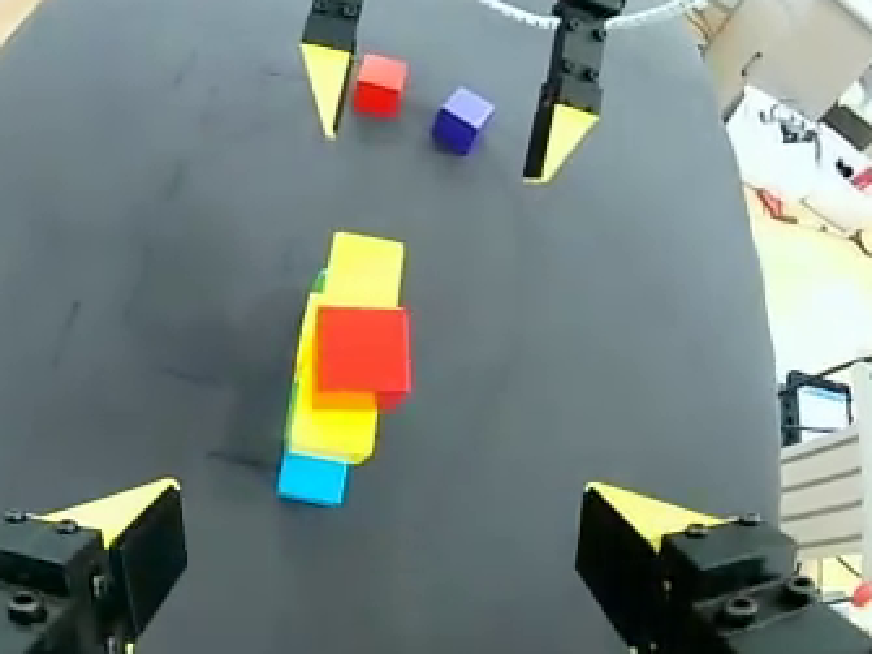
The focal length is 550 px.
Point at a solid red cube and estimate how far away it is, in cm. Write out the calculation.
Pixel: (363, 345)
Opposite edges: (316, 356), (409, 356)
Size in the image = 409 - 316 = 93 px
Real size: about 3.2 cm
Depth = focal length * real size / size in the image = 550 * 3.2 / 93 = 18.9 cm
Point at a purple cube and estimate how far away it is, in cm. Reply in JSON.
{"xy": [462, 121], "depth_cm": 35.8}
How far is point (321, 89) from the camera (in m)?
0.211
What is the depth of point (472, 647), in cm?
24.5
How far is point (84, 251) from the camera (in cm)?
30.0
